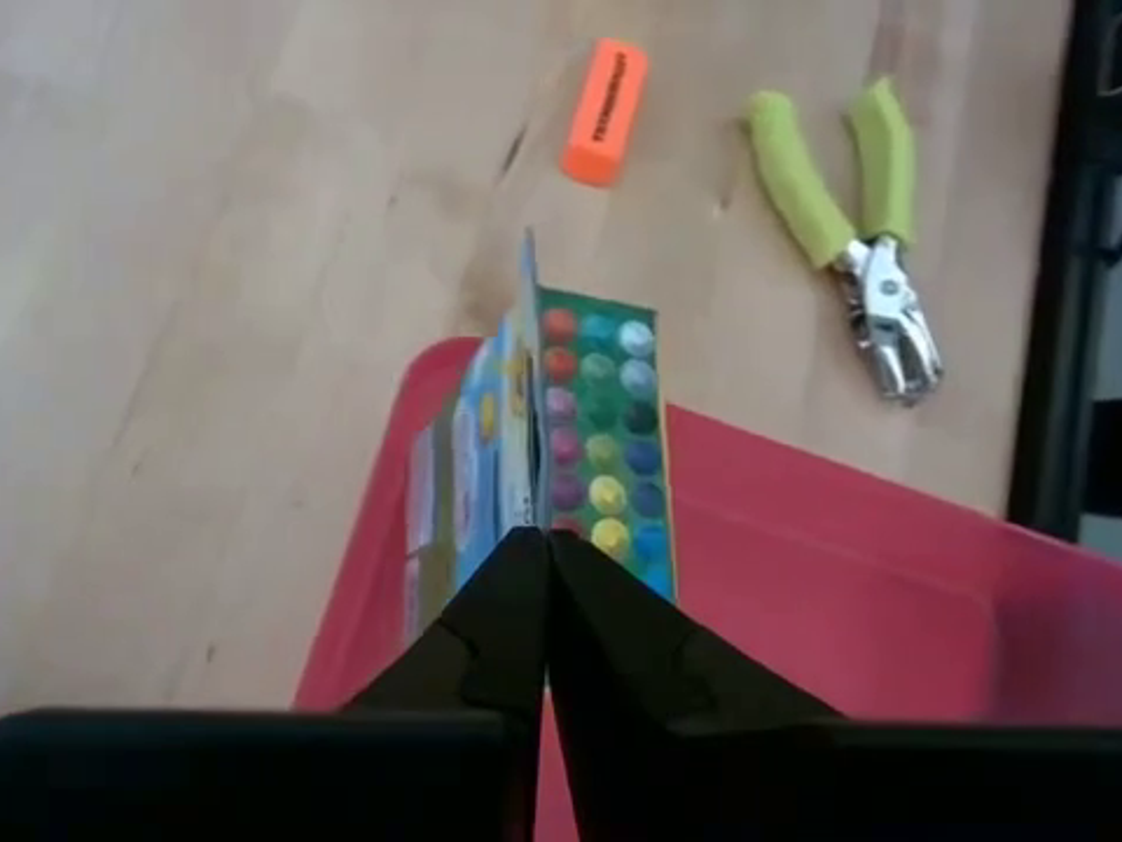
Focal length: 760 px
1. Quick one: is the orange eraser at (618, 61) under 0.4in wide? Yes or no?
No
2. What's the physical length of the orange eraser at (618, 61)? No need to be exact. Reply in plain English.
Maybe 2in.
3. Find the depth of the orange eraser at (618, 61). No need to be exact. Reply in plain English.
The camera is 12in from the orange eraser at (618, 61).
